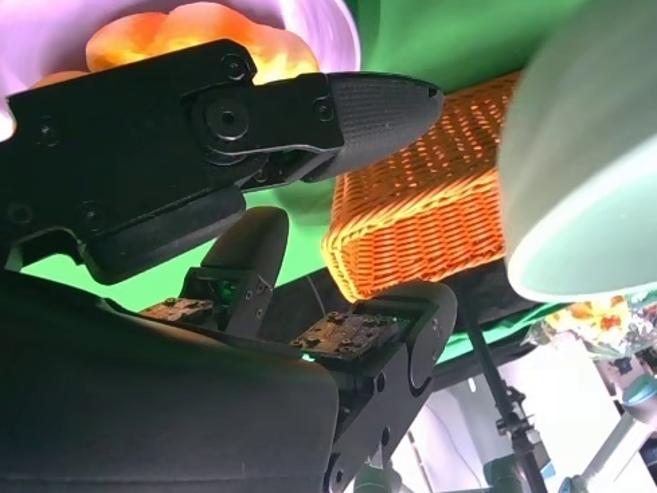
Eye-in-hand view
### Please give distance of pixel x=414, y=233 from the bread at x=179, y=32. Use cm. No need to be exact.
31 cm

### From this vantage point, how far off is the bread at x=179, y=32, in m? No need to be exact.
0.21 m

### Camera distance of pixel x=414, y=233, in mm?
479 mm

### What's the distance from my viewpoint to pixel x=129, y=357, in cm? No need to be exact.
6 cm

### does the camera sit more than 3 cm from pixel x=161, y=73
yes

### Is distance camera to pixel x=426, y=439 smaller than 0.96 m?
no

